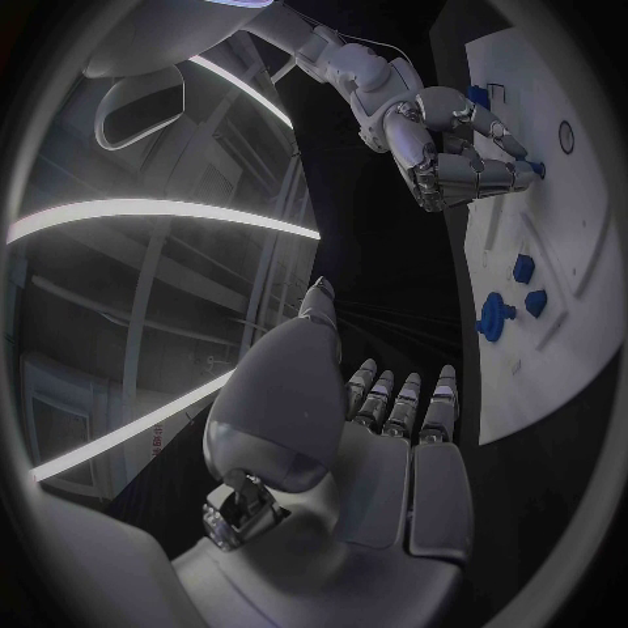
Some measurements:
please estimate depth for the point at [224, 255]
2.2 metres
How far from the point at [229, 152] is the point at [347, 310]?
2.7 metres
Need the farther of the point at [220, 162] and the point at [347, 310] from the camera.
the point at [220, 162]
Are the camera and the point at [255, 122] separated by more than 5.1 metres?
no
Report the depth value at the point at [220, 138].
2.0 metres
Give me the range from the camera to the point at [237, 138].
2.1 metres
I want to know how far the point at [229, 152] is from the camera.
2.1 metres
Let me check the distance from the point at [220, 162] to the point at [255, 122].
0.9 metres
